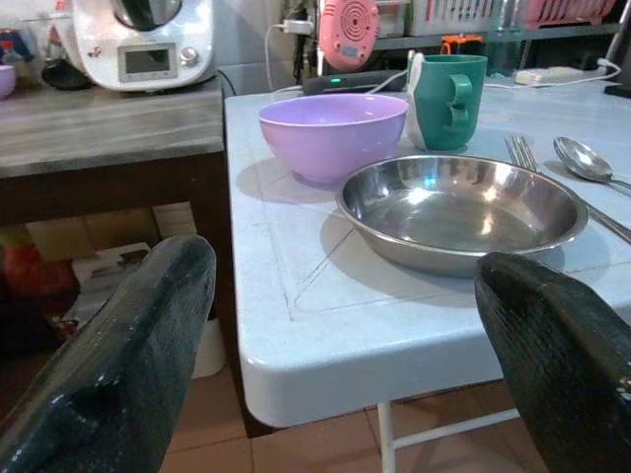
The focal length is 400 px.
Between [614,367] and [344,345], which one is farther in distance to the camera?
[344,345]

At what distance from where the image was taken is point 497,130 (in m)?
0.503

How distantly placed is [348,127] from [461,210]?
0.107 meters

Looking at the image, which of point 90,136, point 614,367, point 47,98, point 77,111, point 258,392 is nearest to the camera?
point 614,367

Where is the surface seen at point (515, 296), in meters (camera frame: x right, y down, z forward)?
(0.041, 0.012, 0.082)

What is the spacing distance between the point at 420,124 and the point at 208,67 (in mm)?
613

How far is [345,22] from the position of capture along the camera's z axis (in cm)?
72.4

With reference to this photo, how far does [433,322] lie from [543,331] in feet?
0.451

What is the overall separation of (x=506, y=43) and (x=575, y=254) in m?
0.716

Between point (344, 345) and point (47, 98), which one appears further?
point (47, 98)

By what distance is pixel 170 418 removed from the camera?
7.6 cm

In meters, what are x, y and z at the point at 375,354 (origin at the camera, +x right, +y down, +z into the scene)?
(0.029, 0.056, 0.191)

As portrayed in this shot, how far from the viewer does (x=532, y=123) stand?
0.524m

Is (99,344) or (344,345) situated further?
(344,345)

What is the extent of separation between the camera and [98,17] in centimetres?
81.9

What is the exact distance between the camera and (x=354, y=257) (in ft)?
0.861

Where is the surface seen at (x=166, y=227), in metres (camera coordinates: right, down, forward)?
(-0.399, -0.024, 1.079)

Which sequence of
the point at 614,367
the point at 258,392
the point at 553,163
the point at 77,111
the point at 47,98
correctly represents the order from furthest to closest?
the point at 47,98 → the point at 77,111 → the point at 553,163 → the point at 258,392 → the point at 614,367

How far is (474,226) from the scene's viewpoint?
0.939 feet

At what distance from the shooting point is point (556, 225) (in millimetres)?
256

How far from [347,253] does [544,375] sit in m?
0.198

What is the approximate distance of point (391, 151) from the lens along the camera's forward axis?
13.88 inches

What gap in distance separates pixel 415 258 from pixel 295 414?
103 millimetres
